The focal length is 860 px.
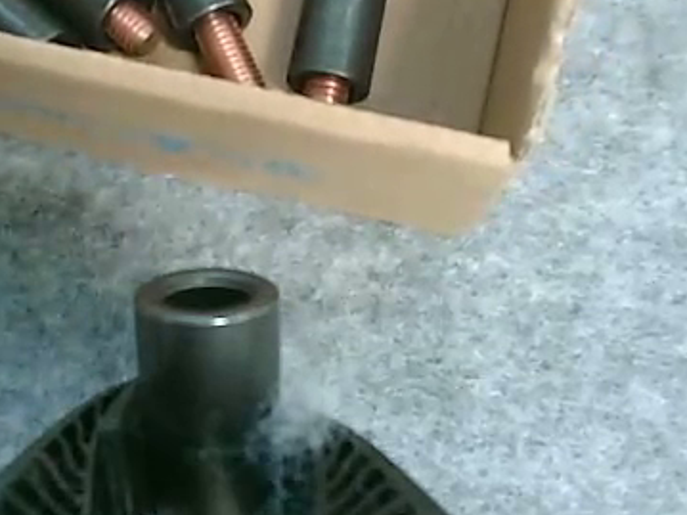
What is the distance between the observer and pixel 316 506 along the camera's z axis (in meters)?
0.102

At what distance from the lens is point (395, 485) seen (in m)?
0.105

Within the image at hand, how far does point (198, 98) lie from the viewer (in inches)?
5.37

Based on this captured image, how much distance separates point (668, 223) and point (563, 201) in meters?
0.021

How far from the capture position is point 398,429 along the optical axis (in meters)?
0.178

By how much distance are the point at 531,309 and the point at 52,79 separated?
10.5cm

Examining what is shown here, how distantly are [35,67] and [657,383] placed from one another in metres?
0.133

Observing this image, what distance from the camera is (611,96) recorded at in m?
0.191

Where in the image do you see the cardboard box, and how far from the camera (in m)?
(108, 117), 0.155 m

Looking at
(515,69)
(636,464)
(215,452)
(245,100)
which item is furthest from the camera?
(636,464)

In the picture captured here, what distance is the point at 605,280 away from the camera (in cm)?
18.4

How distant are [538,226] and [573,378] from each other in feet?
0.104

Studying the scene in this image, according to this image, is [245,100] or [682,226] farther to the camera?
[682,226]

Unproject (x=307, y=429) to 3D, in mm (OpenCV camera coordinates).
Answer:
(-4, 21, 107)

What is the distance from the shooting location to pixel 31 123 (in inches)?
6.73

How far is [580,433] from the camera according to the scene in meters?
0.178

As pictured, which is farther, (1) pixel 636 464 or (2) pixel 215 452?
(1) pixel 636 464

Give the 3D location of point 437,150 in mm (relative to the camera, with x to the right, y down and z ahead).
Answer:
(14, -17, 135)
